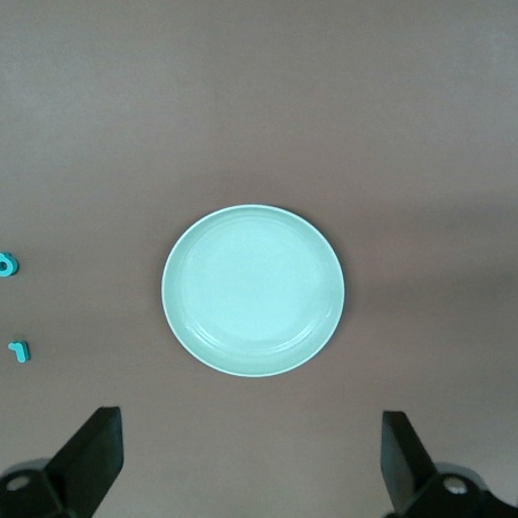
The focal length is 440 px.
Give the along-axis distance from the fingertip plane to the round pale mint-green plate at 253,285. 13.3 inches
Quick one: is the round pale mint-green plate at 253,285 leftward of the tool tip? yes
